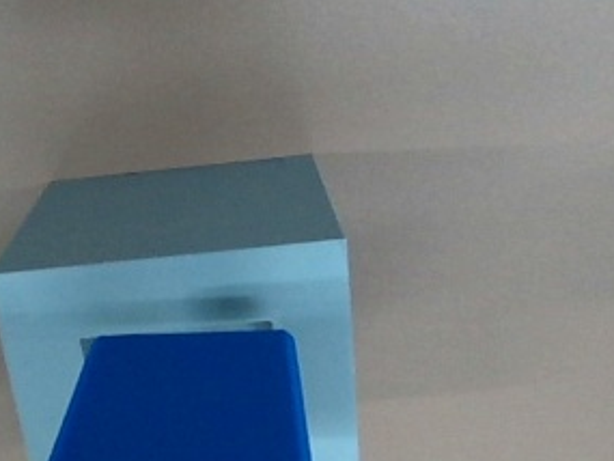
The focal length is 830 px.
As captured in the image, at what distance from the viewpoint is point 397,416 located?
0.320m

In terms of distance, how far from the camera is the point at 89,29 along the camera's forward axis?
260mm

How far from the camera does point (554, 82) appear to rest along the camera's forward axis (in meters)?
0.281

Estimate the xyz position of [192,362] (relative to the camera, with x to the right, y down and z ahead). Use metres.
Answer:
(-0.024, 0.027, 0.170)

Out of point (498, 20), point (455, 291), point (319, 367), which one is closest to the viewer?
point (319, 367)

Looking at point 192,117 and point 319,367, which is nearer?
point 319,367

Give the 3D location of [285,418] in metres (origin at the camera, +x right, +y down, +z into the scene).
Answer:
(-0.004, 0.034, 0.150)

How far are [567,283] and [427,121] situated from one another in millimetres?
82

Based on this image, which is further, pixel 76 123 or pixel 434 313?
pixel 434 313

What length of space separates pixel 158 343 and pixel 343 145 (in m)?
0.124

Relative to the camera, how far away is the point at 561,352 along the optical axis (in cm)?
31.7

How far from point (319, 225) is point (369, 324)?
96mm

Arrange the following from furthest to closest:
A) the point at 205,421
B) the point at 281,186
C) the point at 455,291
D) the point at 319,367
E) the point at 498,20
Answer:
the point at 455,291
the point at 498,20
the point at 281,186
the point at 319,367
the point at 205,421

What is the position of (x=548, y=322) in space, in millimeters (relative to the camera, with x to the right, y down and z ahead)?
(88, 34, 312)

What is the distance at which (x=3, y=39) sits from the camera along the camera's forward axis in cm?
25.8

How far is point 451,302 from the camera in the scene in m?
0.305

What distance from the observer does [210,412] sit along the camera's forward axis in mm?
151

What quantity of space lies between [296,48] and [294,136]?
2.9 centimetres

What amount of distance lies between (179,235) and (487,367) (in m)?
0.150

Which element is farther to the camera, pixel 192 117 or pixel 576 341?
pixel 576 341

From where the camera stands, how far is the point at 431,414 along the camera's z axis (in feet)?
1.055

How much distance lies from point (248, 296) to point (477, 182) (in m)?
0.113

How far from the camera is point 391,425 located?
0.321 m
